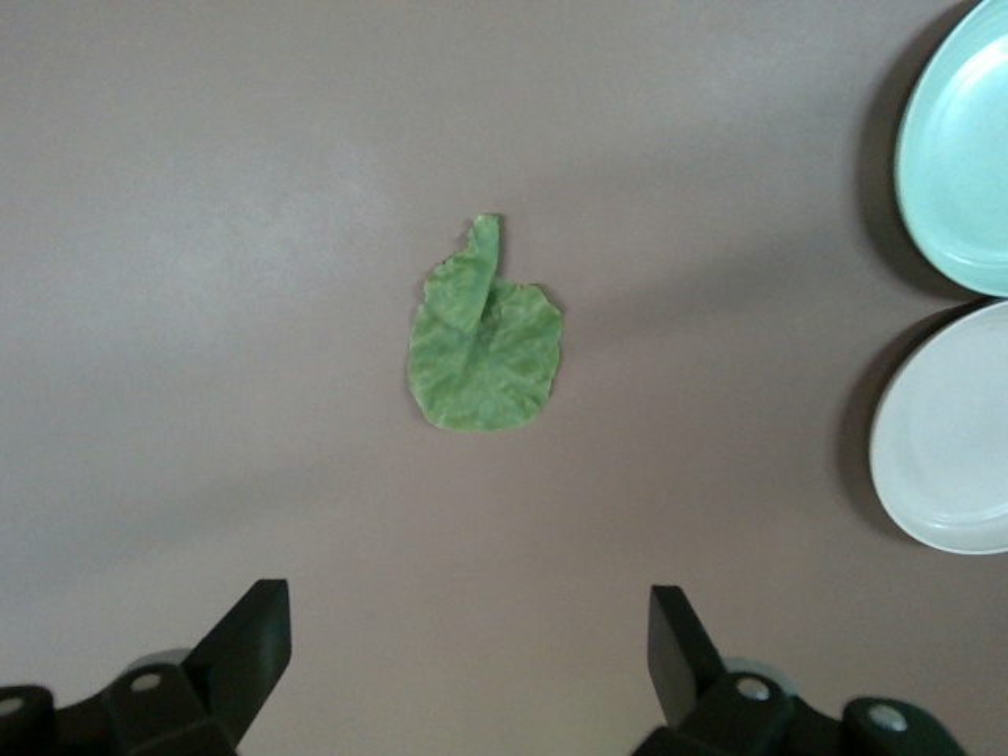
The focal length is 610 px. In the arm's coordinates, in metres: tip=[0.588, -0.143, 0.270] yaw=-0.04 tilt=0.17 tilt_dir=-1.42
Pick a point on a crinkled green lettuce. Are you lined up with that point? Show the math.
Crinkled green lettuce: pixel (484, 339)
Spot straight below the gripper: (481, 376)
Error right in the picture ~ 0.003 m
Error up in the picture ~ 0.026 m
Picture right, in the arm's axes = (cos(yaw), sin(yaw)) = (cos(-0.04), sin(-0.04)) = (0.999, -0.040)
Picture up, in the arm's axes = (-sin(yaw), cos(yaw)) = (0.040, 0.999)
Move = error right * picture right + error up * picture up = 0.003 * (0.999, -0.040) + 0.026 * (0.040, 0.999) = (0.004, 0.026) m
New position = tip + move = (0.588, -0.143) + (0.004, 0.026) = (0.592, -0.117) m
Distance to move = sqrt(0.004**2 + 0.026**2) = 0.026 m
Lined up (within 0.02 m)? 0.026 >= 0.02, so no
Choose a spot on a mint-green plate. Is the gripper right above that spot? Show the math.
Mint-green plate: pixel (953, 133)
Spot straight below the gripper: (481, 376)
Error right in the picture ~ 0.309 m
Error up in the picture ~ 0.155 m
Picture right, in the arm's axes = (cos(yaw), sin(yaw)) = (cos(-0.04), sin(-0.04)) = (0.999, -0.040)
Picture up, in the arm's axes = (-sin(yaw), cos(yaw)) = (0.040, 0.999)
Move = error right * picture right + error up * picture up = 0.309 * (0.999, -0.040) + 0.155 * (0.040, 0.999) = (0.315, 0.142) m
New position = tip + move = (0.588, -0.143) + (0.315, 0.142) = (0.903, -0.001) m
Distance to move = sqrt(0.315**2 + 0.142**2) = 0.346 m
Lined up (within 0.02 m)? 0.346 >= 0.02, so no
